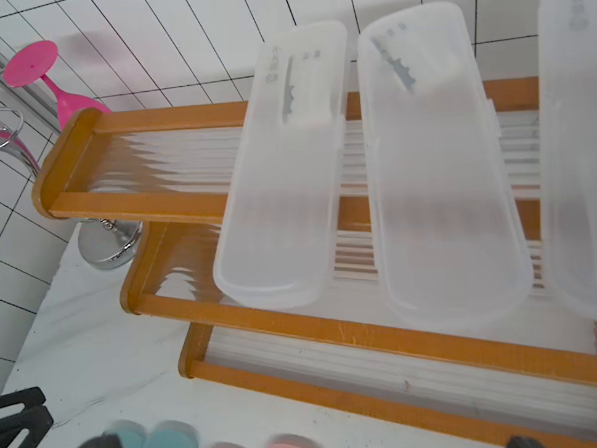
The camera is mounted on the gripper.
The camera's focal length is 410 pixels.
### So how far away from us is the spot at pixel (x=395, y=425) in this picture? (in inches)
18.0 inches.

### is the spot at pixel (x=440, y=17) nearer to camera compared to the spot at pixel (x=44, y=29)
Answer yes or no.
Yes.

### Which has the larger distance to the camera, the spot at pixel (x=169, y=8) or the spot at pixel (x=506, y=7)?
The spot at pixel (x=169, y=8).

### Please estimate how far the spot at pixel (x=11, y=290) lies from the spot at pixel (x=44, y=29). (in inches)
16.7 inches.

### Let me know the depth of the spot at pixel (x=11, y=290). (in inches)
29.9 inches.

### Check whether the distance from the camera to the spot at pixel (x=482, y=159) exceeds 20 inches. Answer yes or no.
No.

